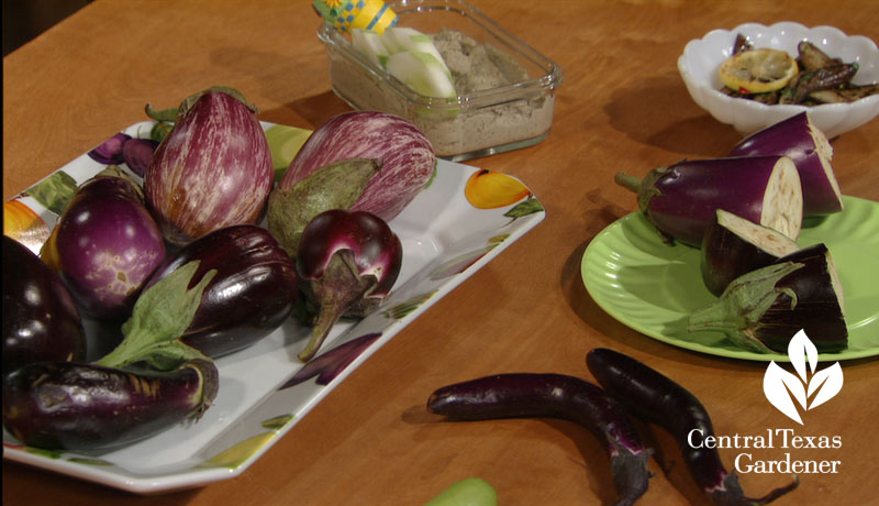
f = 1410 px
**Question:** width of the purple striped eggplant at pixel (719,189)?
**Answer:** 5.8 centimeters

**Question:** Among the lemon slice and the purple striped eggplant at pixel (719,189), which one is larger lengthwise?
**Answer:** the purple striped eggplant

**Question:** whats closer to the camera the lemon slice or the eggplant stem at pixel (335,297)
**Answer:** the eggplant stem

